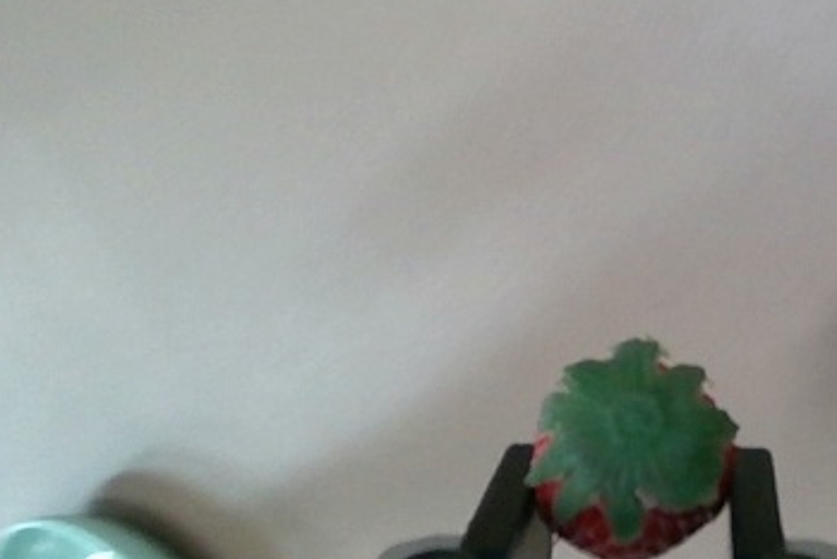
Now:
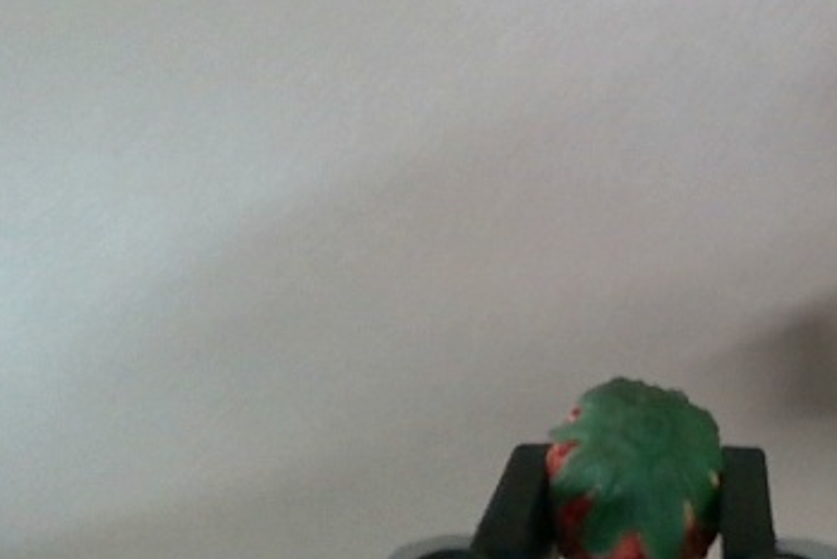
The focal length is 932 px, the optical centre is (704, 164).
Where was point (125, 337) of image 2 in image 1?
[414, 178]
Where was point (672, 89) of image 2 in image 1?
out of view
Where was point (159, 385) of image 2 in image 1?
[450, 219]
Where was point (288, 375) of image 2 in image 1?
[571, 167]
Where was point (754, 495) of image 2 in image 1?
on the gripper
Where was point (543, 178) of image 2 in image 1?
out of view
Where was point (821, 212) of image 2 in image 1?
out of view
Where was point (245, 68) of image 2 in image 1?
out of view
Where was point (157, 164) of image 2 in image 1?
out of view
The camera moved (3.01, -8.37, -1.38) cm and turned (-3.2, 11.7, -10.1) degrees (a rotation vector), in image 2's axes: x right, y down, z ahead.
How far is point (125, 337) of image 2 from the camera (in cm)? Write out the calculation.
In image 1: (414, 178)
Lens distortion: small
Corrected for the turn = (414, 178) rotated by (3.2, -11.7, 10.1) degrees = (195, 51)
Parallax in y = 51 - 337 = -286 px
Pixels from centre = 51 - 164 = -113 px
Depth = (focal length * move down - pixels from centre * move ahead) / parallax = (932 * (-8.37) - (-113) * (-1.38)) / (-286) = (-7800.84 - 155.94) / (-286) = -7956.78 / (-286) = 27.8 cm
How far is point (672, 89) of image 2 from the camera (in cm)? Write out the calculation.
In image 1: out of view, so can't triangulate
Estimated depth ≈ 20.6 cm
